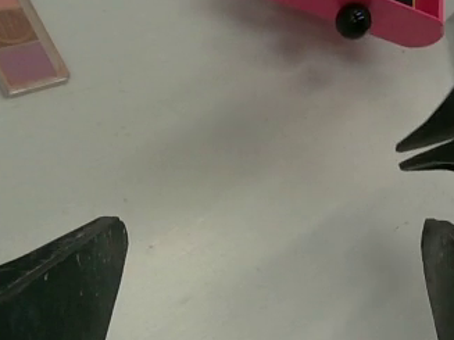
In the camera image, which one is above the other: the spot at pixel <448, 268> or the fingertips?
the fingertips
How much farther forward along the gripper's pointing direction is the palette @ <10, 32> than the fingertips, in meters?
0.247 meters
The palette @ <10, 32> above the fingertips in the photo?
yes
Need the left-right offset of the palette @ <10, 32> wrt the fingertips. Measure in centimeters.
20.3 centimeters left
